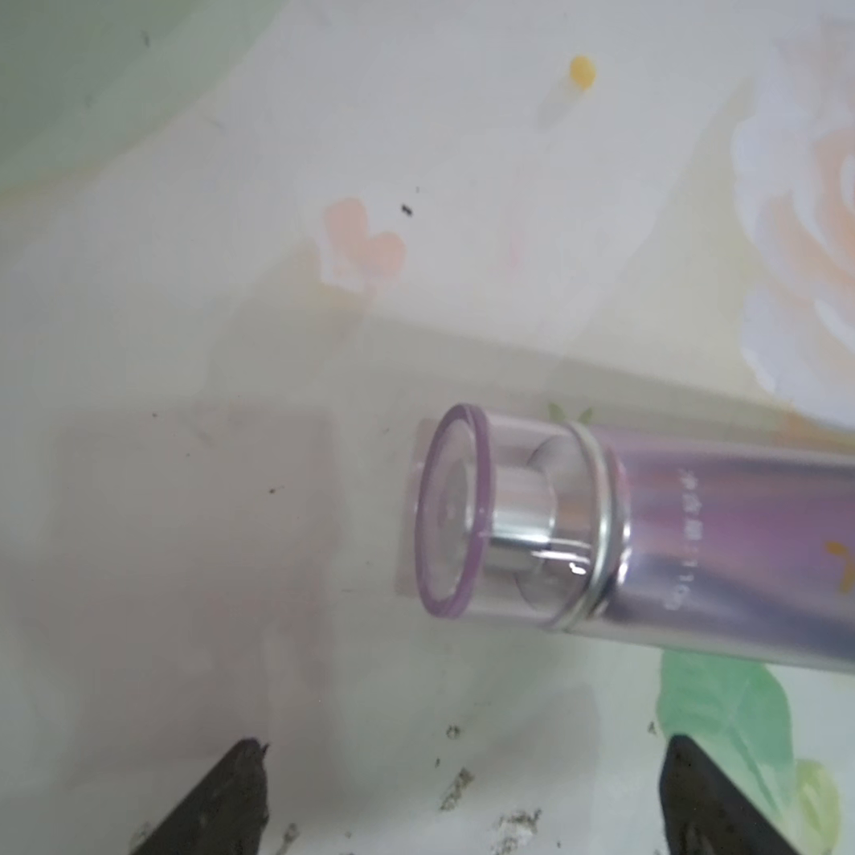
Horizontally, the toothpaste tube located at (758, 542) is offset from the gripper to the right.
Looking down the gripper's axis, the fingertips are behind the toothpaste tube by 1.8 cm.
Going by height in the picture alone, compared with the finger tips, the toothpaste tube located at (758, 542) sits higher.
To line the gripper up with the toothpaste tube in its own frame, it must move 3.3 cm up.
